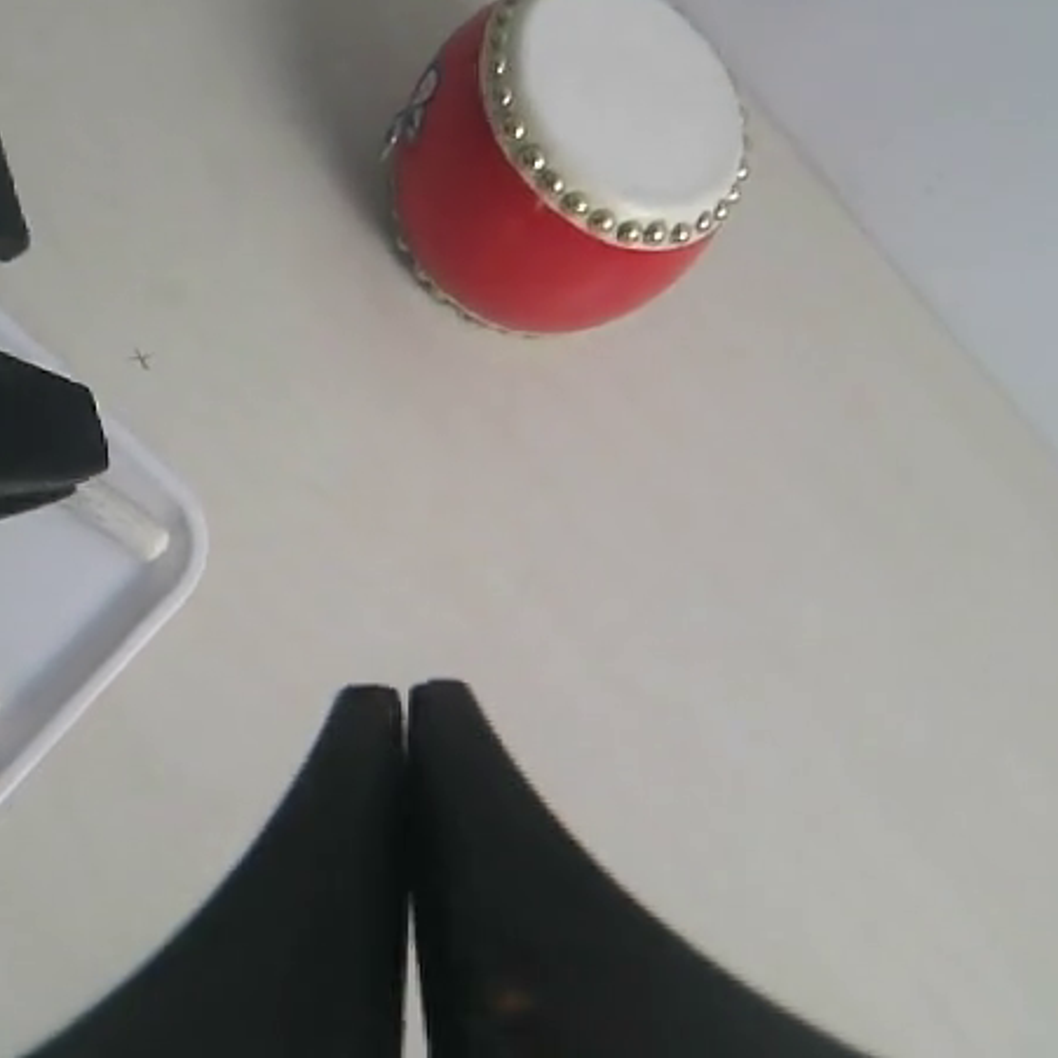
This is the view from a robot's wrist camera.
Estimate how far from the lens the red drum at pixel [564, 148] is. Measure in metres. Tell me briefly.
From the lens, the red drum at pixel [564, 148] is about 0.428 metres away.
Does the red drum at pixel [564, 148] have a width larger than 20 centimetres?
nope
